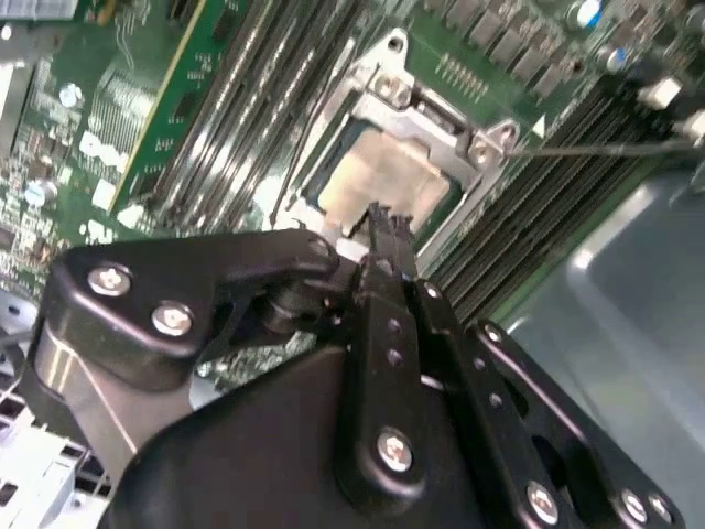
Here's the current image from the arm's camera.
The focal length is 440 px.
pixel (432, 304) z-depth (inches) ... 5
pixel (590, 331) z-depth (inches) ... 7
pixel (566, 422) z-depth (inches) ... 4
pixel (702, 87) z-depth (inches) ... 7
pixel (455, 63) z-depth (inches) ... 6
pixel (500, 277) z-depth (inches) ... 8
